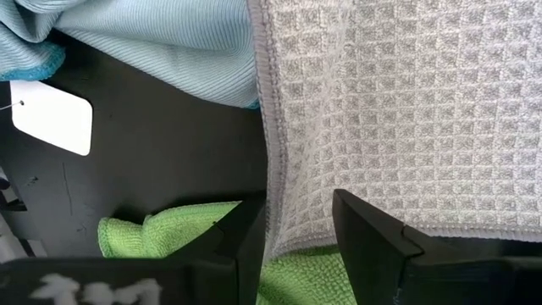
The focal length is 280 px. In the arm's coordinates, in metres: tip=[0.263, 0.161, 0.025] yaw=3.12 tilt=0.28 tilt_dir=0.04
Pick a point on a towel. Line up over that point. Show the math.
Towel: at (303, 279)
Where the gripper would land: (298, 199)
Gap right in the picture ≈ 0.005 m
Gap up in the picture ≈ -0.036 m
Picture right, in the arm's axes = (cos(yaw), sin(yaw)) = (cos(3.12), sin(3.12)) = (-1.000, 0.022)
Picture up, in the arm's axes = (-sin(yaw), cos(yaw)) = (-0.022, -1.000)
Move = gap right × picture right + gap up × picture up = 0.005 × (-1.000, 0.022) + (-0.036) × (-0.022, -1.000) = (-0.004, 0.036) m
New position = tip + move = (0.263, 0.161) + (-0.004, 0.036) = (0.259, 0.197) m
Length of the move = √((-0.004)² + 0.036²) = 0.036 m
Already lined up (within 0.02 m)? 0.036 ≥ 0.02, so no
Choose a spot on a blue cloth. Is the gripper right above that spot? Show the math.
Blue cloth: at (181, 38)
Where the gripper would land: (298, 199)
Gap right in the picture ≈ -0.047 m
Gap up in the picture ≈ 0.059 m
Picture right, in the arm's axes = (cos(yaw), sin(yaw)) = (cos(3.12), sin(3.12)) = (-1.000, 0.022)
Picture up, in the arm's axes = (-sin(yaw), cos(yaw)) = (-0.022, -1.000)
Move = gap right × picture right + gap up × picture up = -0.047 × (-1.000, 0.022) + 0.059 × (-0.022, -1.000) = (0.046, -0.060) m
New position = tip + move = (0.263, 0.161) + (0.046, -0.060) = (0.309, 0.101) m
Length of the move = √(0.046² + (-0.060)²) = 0.076 m
Lined up (within 0.02 m)? 0.076 ≥ 0.02, so no
